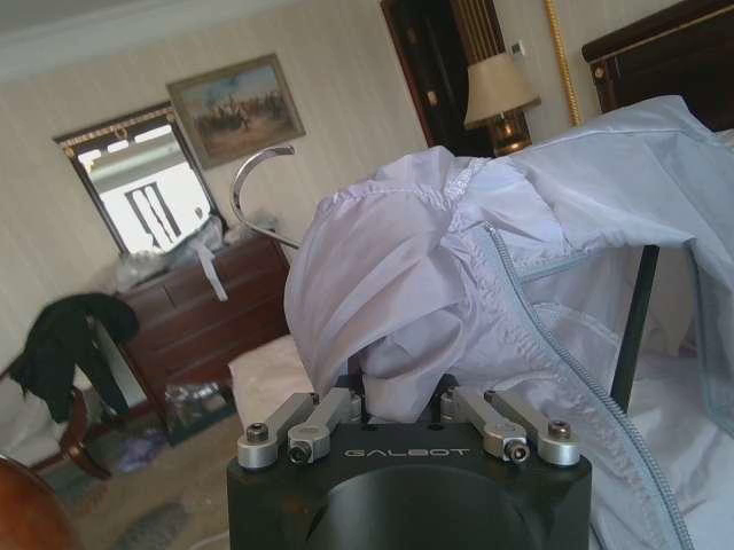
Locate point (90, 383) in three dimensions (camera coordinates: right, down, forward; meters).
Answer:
(-1.509, 0.557, 2.430)

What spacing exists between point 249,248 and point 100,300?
0.911 meters

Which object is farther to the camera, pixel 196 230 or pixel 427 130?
pixel 427 130

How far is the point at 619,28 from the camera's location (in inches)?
80.37

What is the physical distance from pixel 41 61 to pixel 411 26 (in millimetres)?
2566

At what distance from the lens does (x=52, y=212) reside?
9.570 feet

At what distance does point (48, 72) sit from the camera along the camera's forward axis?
283.1 centimetres

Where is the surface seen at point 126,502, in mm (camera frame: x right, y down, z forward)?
(-1214, 1115, 2248)

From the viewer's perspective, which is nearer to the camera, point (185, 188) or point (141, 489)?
point (141, 489)

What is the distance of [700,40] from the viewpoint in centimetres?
175.0

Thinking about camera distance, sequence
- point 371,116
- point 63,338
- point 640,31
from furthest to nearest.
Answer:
1. point 371,116
2. point 63,338
3. point 640,31

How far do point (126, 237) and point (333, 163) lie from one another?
5.264ft

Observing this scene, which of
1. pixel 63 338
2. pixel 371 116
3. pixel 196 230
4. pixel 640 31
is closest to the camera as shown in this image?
pixel 640 31

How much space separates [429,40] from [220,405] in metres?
3.154

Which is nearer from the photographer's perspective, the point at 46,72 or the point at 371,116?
the point at 46,72

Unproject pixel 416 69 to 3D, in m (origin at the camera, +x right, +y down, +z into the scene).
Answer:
(0.388, -1.705, 3.627)

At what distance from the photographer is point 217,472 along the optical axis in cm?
218.3

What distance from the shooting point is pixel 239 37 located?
126.94 inches

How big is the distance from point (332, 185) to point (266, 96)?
0.806 meters

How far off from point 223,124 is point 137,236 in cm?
99.8

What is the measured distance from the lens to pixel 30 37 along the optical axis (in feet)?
9.099

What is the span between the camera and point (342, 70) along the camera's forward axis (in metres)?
3.538

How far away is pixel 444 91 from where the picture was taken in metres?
3.719
